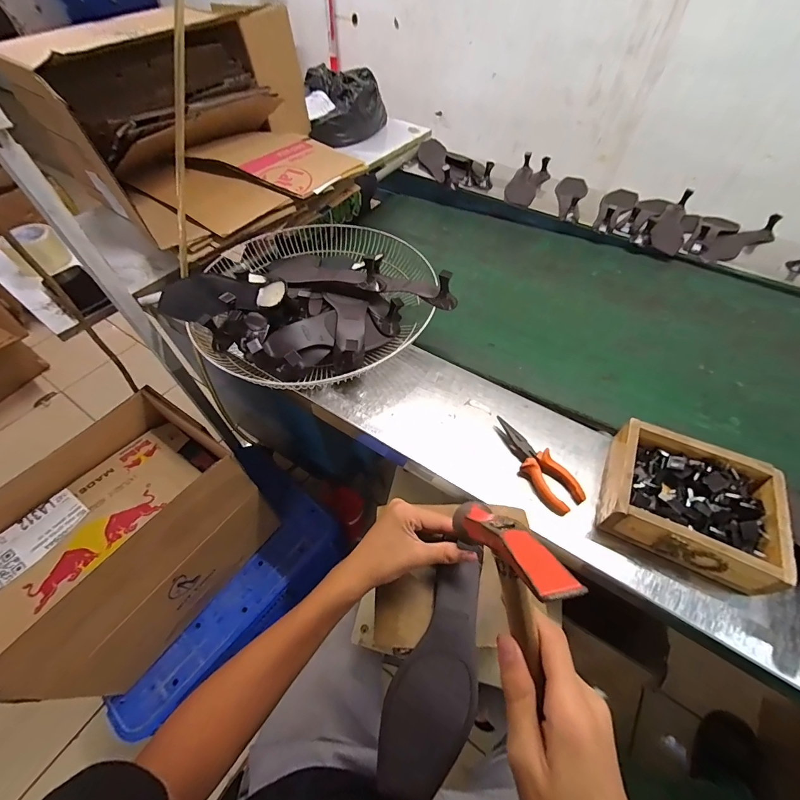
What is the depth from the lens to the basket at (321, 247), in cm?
68.1
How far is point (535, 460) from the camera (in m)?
0.51
